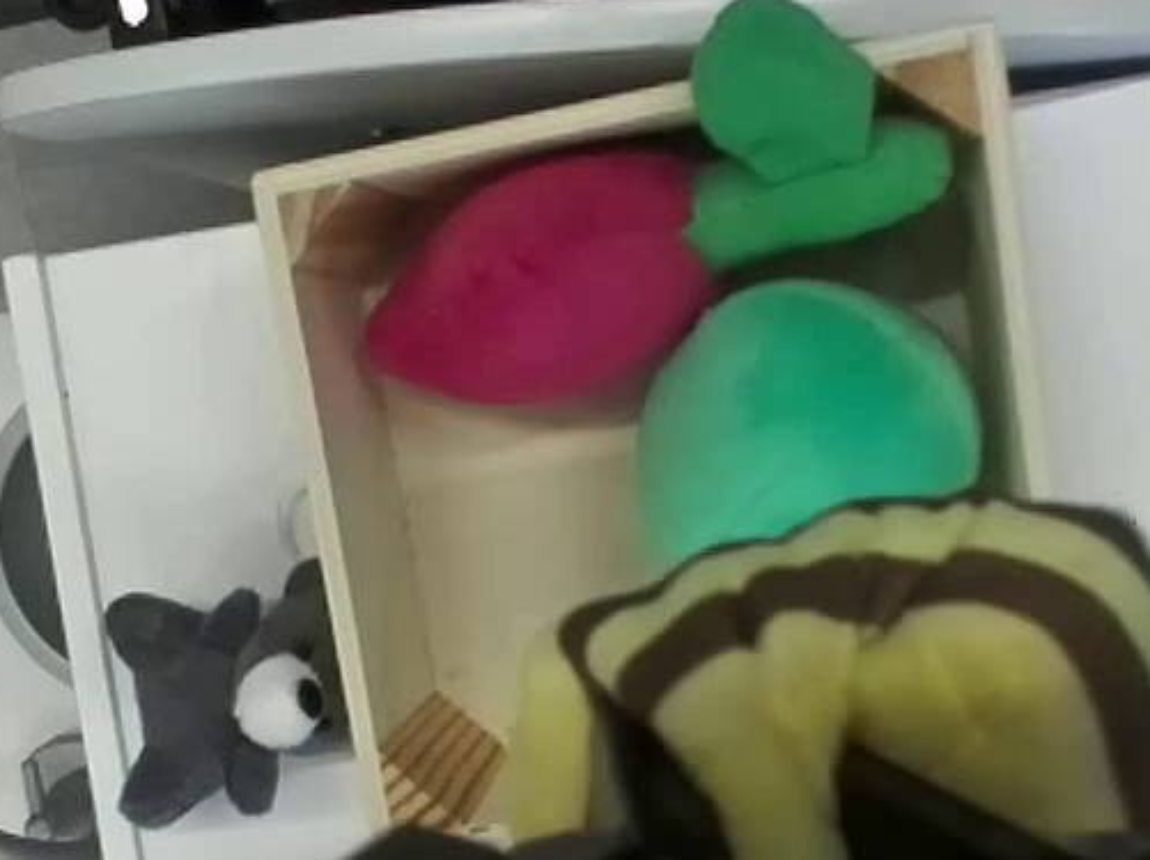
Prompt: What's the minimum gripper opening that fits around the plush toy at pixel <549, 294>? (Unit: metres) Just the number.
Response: 0.044

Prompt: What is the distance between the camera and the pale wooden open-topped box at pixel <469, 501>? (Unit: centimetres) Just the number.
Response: 37.4

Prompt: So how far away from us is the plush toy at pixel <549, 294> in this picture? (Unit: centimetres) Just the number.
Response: 30.9

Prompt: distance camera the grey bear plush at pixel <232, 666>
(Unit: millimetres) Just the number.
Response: 367

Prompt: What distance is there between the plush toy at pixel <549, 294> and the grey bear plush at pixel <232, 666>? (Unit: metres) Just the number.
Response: 0.111

